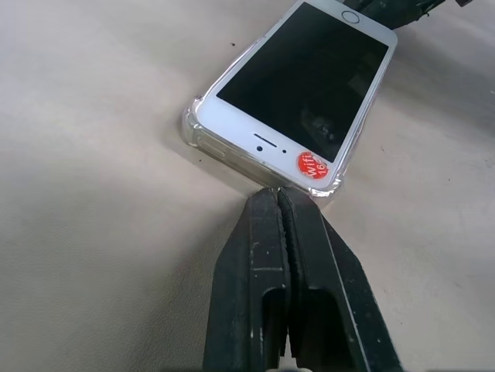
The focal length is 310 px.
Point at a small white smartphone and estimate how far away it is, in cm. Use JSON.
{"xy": [282, 115], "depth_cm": 11.5}
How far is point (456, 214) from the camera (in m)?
0.124
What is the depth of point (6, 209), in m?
0.086
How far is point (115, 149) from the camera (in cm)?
10.2
